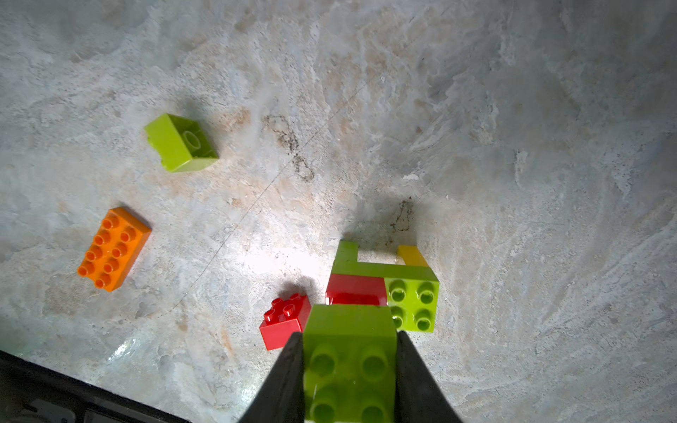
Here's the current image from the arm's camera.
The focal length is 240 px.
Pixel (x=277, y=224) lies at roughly 8 inches from the camera.
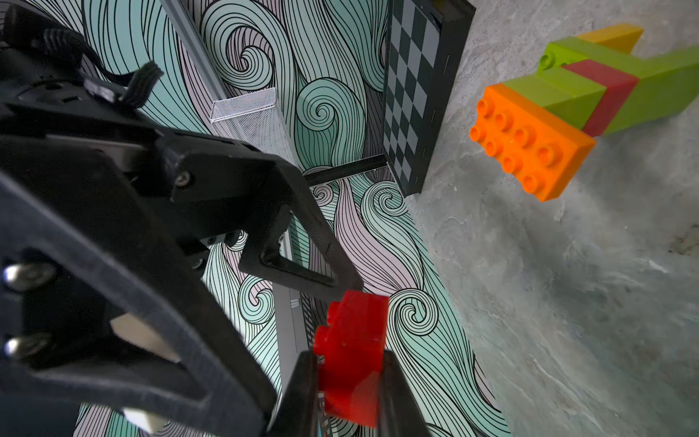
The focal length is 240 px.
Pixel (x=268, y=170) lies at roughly 5 inches from the camera.
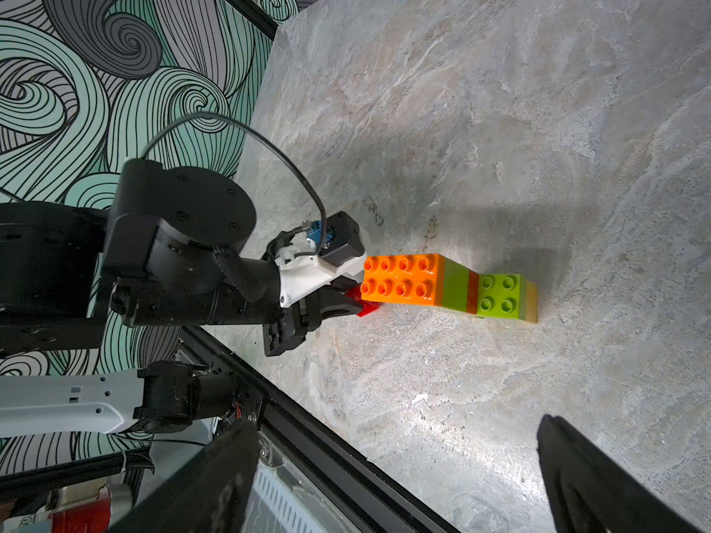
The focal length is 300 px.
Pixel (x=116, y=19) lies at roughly 26 inches from the camera.
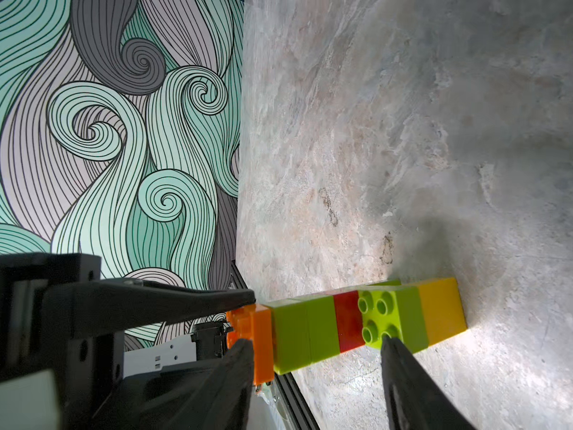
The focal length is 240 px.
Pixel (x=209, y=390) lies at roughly 3 inches from the camera.
